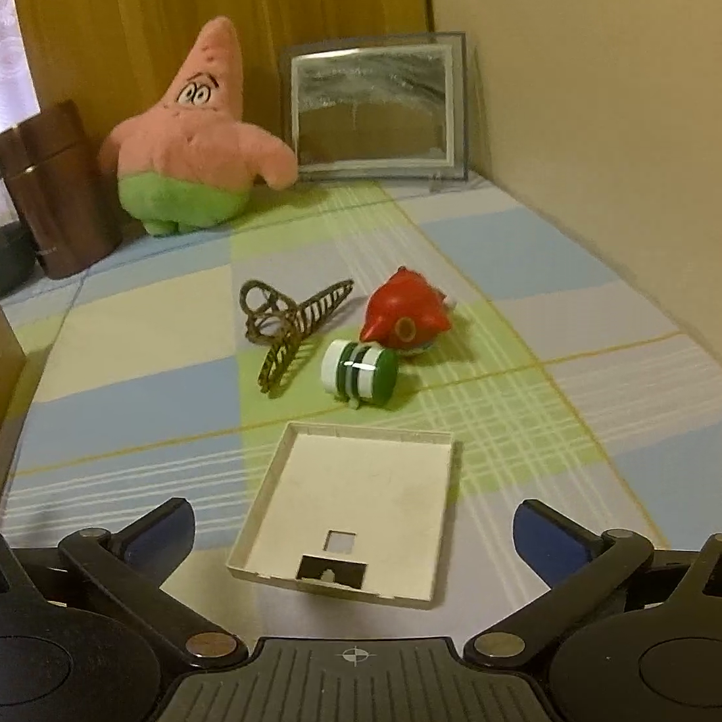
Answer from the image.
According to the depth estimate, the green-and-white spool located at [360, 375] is 10.0 inches from the camera.
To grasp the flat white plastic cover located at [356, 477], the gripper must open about 3.6 inches.
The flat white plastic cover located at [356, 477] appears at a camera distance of 9.2 inches.
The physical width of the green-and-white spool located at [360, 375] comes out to 1.6 inches.
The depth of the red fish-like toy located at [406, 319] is 10.6 inches.
